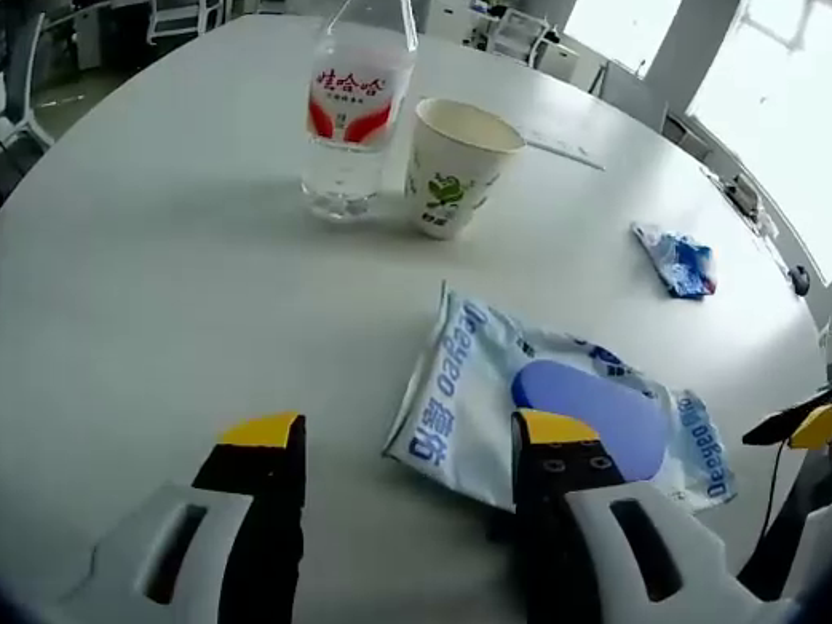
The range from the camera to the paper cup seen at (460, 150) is 17.6 cm.
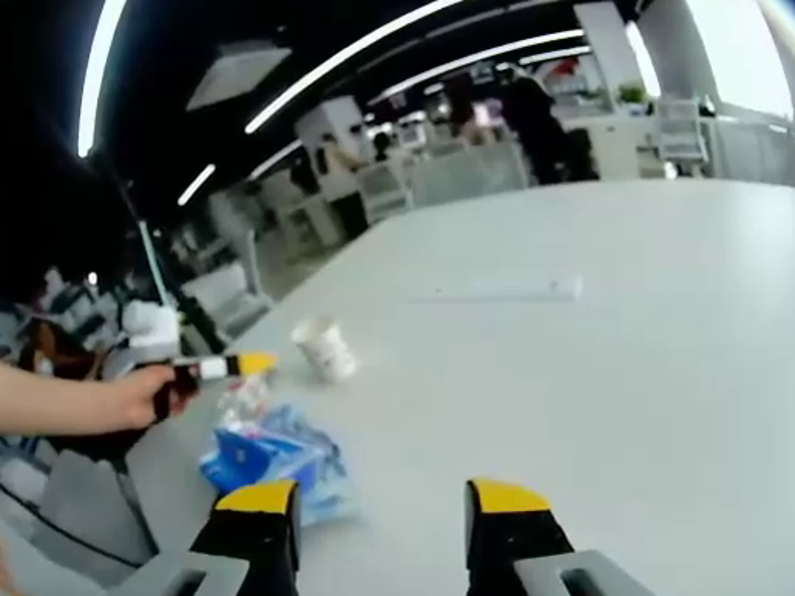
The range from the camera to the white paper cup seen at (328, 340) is 42.4 cm.
